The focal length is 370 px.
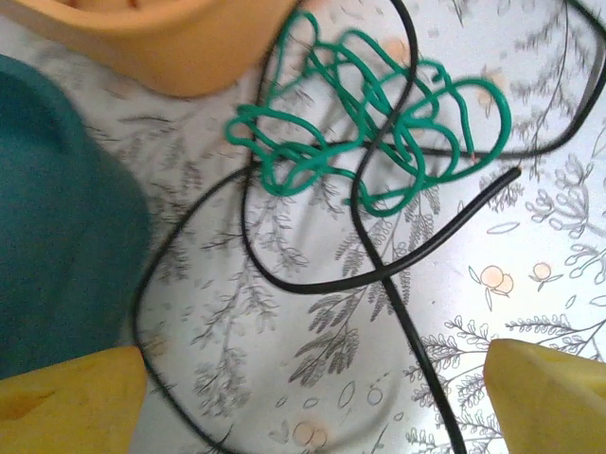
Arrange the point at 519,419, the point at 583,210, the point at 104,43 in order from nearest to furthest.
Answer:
1. the point at 519,419
2. the point at 104,43
3. the point at 583,210

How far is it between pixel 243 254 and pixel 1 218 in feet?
0.391

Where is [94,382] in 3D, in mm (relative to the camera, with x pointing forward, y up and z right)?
(76, -32, -44)

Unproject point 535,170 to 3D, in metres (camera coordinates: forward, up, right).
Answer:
(0.160, 0.025, 0.101)

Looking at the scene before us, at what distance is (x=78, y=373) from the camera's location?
0.252 ft

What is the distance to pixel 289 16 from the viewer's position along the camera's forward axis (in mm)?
184

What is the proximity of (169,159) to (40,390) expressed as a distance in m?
0.124

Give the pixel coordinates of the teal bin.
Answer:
[57,236]

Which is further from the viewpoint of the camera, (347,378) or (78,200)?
(347,378)

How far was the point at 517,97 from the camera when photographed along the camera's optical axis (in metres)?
0.168

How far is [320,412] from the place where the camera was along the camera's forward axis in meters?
0.148

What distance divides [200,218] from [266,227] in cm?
3.1

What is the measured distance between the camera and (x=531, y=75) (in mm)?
170

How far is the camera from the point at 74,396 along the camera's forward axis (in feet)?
0.229

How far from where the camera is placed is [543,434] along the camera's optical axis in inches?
2.83

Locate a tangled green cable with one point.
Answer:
(368,123)

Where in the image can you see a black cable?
[379, 275]

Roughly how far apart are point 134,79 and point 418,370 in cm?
19.3

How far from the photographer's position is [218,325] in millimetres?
159

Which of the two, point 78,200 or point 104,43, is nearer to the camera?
point 78,200
